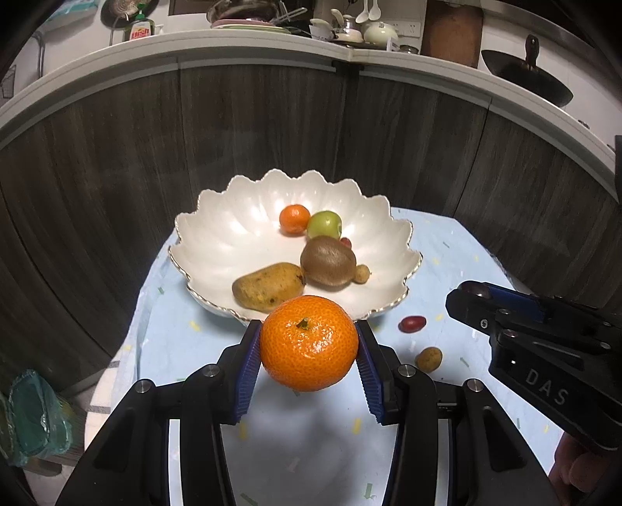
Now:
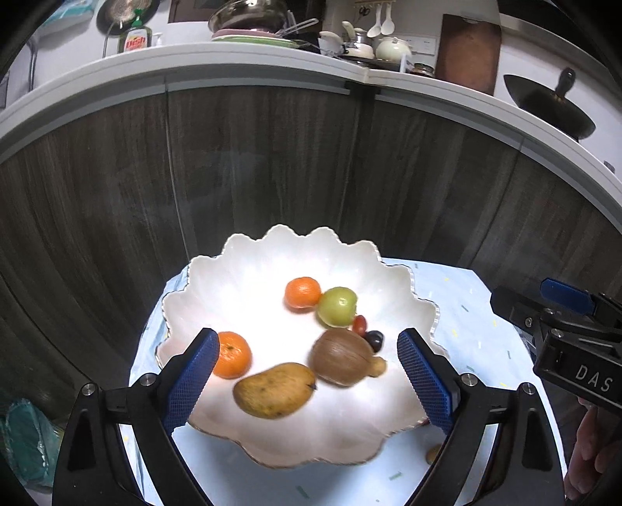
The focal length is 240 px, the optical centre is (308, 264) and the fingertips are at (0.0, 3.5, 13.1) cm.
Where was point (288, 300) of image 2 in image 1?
[282, 225]
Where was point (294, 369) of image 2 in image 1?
[286, 265]
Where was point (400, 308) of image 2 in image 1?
[380, 229]
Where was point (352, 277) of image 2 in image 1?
[338, 209]
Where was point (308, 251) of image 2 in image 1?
[299, 189]
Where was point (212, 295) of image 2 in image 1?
[217, 222]
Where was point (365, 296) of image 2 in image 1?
[350, 225]
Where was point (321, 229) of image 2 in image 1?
[310, 172]
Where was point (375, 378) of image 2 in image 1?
[359, 285]
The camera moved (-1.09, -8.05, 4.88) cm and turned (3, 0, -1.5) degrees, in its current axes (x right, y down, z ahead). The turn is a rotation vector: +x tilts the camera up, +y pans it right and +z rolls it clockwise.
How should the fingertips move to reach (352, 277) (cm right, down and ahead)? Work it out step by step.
In image 1: (338, 209)
Lens distortion: small
Corrected for the turn = (338, 209) rotated by (-3, 0, 1.5) degrees = (339, 223)
Parallax in y = 223 - 277 = -54 px
Pixels from centre = 223 - 264 = -41 px
Depth = (focal length * move down - pixels from centre * move ahead) / parallax = (240 * (-8.05) - (-41) * 4.88) / (-54) = (-1932 - (-200.08)) / (-54) = -1731.92 / (-54) = 32.1 cm
Right of the camera = (x - centre x) * depth / focal length = (352 - 308) * 32.1 / 240 = 5.9 cm
Down from the camera = (y - centre y) * depth / focal length = (277 - 264) * 32.1 / 240 = 1.7 cm
Offset = (right, down, depth) - fingertips = (5.9, 1.7, 32.1) - (0.0, 3.5, 13.1) = (5.9, -1.8, 19.0) cm
Between the fingers? no
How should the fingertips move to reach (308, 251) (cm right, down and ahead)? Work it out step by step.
In image 1: (299, 189)
Lens distortion: small
Corrected for the turn = (299, 189) rotated by (-3, 0, 1.5) degrees = (301, 202)
Parallax in y = 202 - 251 = -49 px
Pixels from centre = 202 - 264 = -62 px
Depth = (focal length * move down - pixels from centre * move ahead) / parallax = (240 * (-8.05) - (-62) * 4.88) / (-49) = (-1932 - (-302.56)) / (-49) = -1629.44 / (-49) = 33.3 cm
Right of the camera = (x - centre x) * depth / focal length = (308 - 308) * 33.3 / 240 = 0.0 cm
Down from the camera = (y - centre y) * depth / focal length = (251 - 264) * 33.3 / 240 = -1.8 cm
Offset = (right, down, depth) - fingertips = (0.0, -1.8, 33.3) - (0.0, 3.5, 13.1) = (0.0, -5.3, 20.2) cm
Between the fingers? no
